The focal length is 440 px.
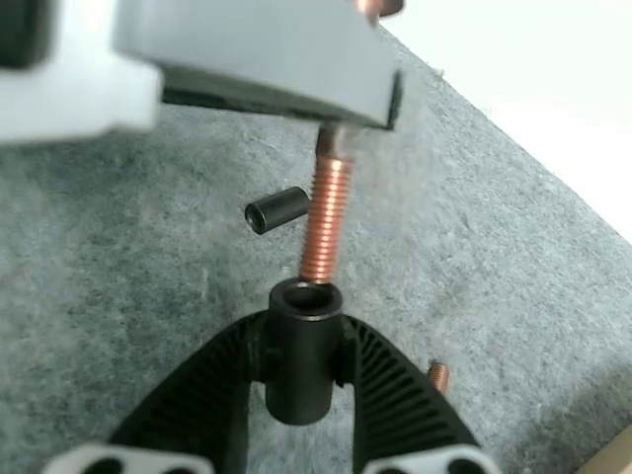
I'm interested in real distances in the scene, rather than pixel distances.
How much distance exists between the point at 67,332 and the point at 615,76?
435mm

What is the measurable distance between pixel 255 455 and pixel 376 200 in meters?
0.177

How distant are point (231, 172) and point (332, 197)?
166 mm

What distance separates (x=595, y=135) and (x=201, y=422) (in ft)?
1.416

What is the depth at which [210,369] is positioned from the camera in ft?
0.322

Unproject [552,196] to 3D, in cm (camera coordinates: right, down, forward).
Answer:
(20.3, -3.8, 40.5)

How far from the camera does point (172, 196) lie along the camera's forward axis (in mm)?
231

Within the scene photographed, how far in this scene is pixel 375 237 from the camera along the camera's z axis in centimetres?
27.6

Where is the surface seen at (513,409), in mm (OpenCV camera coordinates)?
(98, 92, 239)

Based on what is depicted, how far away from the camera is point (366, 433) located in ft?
0.279

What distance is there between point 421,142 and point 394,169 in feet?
0.185

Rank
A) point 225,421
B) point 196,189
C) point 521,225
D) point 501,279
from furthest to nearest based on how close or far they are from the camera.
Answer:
1. point 521,225
2. point 501,279
3. point 196,189
4. point 225,421

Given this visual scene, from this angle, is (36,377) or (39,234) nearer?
(36,377)

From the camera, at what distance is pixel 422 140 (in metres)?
0.373

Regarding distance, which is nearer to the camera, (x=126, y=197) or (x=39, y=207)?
(x=39, y=207)

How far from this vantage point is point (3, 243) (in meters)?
0.182

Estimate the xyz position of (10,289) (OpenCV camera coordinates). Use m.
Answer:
(-0.123, 0.020, 0.173)

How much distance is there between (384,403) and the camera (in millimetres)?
91

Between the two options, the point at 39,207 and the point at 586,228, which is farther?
the point at 586,228

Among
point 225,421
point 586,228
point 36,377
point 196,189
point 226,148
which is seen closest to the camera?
point 225,421

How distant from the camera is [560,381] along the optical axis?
266mm

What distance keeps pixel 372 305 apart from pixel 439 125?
0.732 feet

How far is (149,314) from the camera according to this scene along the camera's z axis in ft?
0.620
